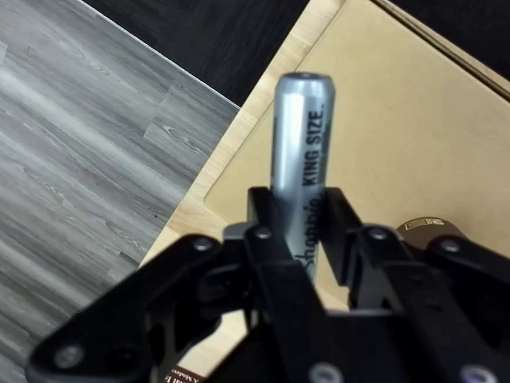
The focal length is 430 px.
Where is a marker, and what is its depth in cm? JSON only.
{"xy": [303, 98], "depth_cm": 14.6}
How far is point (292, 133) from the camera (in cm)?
15.0
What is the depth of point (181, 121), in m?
1.36
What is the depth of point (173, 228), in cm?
49.6
